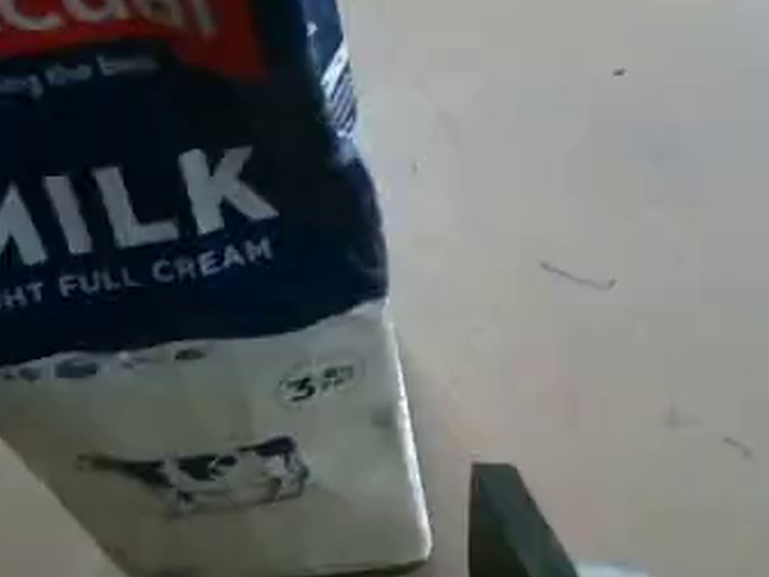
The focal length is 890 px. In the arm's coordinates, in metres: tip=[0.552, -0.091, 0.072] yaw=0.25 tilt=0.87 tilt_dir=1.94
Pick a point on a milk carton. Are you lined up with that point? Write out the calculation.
Milk carton: at (99, 133)
Spot straight below the gripper: (215, 472)
Error right in the image ≈ 0.001 m
Error up in the image ≈ 0.006 m
Image right, in the arm's axes = (cos(yaw), sin(yaw)) = (cos(0.25), sin(0.25)) = (0.969, 0.247)
Image up, in the arm's axes = (-sin(yaw), cos(yaw)) = (-0.247, 0.969)
Move = error right × image right + error up × image up = 0.001 × (0.969, 0.247) + 0.006 × (-0.247, 0.969) = (-0.001, 0.006) m
New position = tip + move = (0.552, -0.091) + (-0.001, 0.006) = (0.551, -0.085) m
Distance to move = √((-0.001)² + 0.006²) = 0.006 m
Lined up (within 0.02 m)? 0.006 < 0.02, so yes
